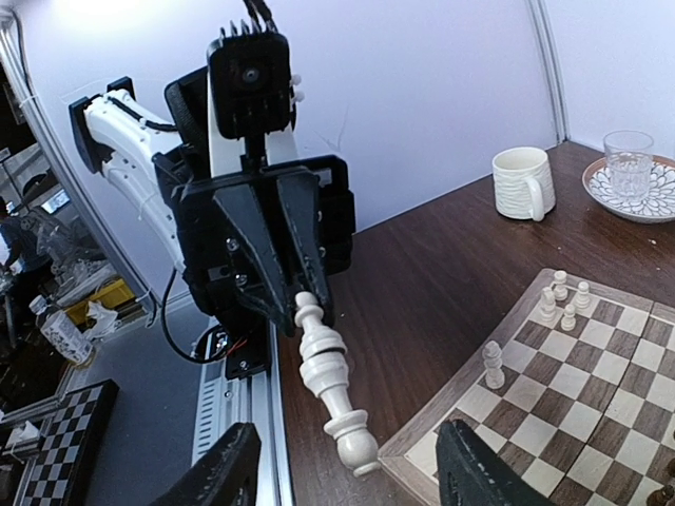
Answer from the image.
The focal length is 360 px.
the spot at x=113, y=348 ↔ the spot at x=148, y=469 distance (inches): 15.0
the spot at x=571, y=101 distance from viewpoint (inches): 25.1
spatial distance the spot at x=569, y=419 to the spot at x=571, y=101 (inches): 27.6
